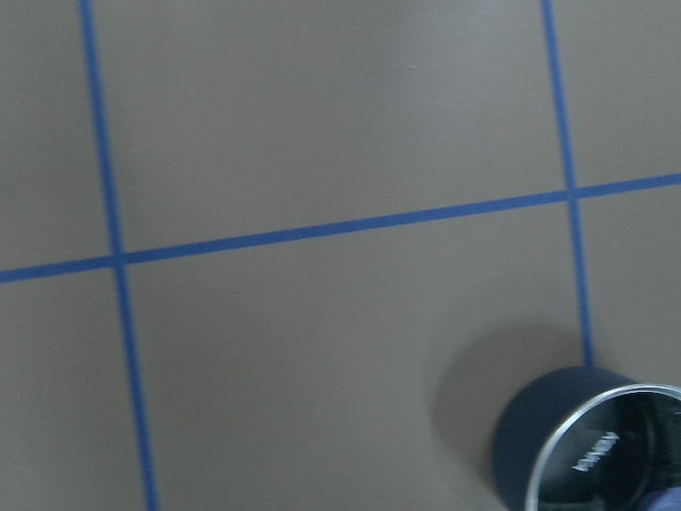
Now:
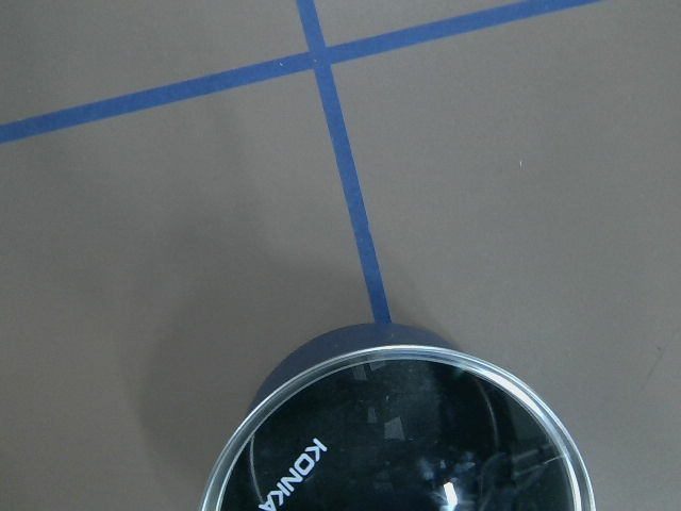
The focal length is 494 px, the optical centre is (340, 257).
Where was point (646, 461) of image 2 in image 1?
out of view
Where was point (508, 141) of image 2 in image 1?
[677, 258]
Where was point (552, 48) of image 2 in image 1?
out of view
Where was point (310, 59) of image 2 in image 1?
[565, 194]
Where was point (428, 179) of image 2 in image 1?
[627, 277]
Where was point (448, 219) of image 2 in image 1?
[636, 304]
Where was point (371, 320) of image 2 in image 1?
[582, 364]
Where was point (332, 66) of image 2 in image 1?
[579, 200]
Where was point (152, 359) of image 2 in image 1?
[443, 374]
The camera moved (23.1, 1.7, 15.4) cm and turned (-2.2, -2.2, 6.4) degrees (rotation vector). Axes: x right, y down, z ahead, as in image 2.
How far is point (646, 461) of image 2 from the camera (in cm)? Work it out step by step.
In image 1: out of view, so can't triangulate
Depth: about 31.4 cm
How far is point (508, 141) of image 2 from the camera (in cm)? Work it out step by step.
In image 1: (677, 258)
Lens distortion: small
With the camera's turn undone = (677, 258) rotated by (2.2, 2.2, -6.4) degrees = (703, 199)
Shift in x = 703 - 508 = 195 px
Pixels from centre = 703 - 340 = 363 px
Depth = (focal length * move right - pixels from centre * move ahead) / shift = (494 * 23.1 - 363 * 15.4) / 195 = (11411.4 - 5590.2) / 195 = 5821.2 / 195 = 29.9 cm
